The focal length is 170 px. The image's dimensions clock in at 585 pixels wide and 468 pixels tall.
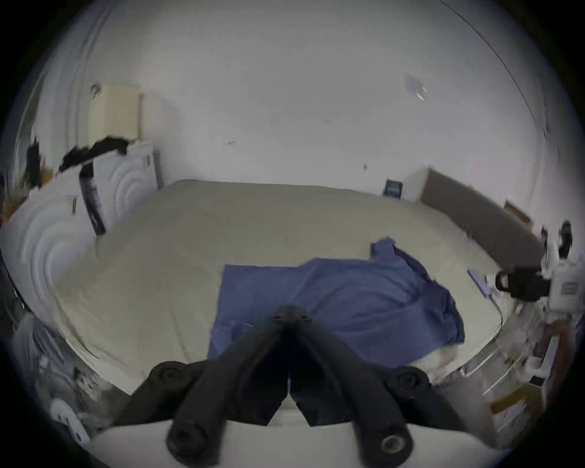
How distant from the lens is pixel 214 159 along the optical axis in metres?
1.079

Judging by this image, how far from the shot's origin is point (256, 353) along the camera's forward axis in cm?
6.4

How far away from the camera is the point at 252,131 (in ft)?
3.268

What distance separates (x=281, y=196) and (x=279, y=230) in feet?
1.197

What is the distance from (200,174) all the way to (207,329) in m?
1.173

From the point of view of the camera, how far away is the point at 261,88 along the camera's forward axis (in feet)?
2.759

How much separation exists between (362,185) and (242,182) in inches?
35.61

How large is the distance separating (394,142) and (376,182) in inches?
14.25

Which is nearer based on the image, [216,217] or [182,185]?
[216,217]

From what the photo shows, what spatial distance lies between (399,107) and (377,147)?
1.304ft

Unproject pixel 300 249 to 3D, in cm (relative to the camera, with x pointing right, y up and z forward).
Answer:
(2.3, -4.8, 54.2)

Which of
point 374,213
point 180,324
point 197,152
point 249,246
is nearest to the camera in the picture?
point 180,324

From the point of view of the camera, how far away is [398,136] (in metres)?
1.014

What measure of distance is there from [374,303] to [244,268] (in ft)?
1.126

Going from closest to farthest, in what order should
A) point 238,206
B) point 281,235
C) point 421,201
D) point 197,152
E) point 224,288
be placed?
point 224,288
point 281,235
point 238,206
point 197,152
point 421,201

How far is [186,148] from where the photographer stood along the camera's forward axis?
3.312 ft

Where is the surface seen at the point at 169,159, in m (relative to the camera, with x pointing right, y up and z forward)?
(-0.954, 0.584, 1.032)

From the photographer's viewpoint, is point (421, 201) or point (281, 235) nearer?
point (281, 235)

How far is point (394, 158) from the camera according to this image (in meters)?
1.112

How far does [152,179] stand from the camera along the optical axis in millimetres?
932

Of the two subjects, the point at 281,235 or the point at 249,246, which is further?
the point at 281,235

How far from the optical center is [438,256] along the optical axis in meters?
0.575

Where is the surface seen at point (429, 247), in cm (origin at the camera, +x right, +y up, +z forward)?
(62.7, -5.9, 63.2)
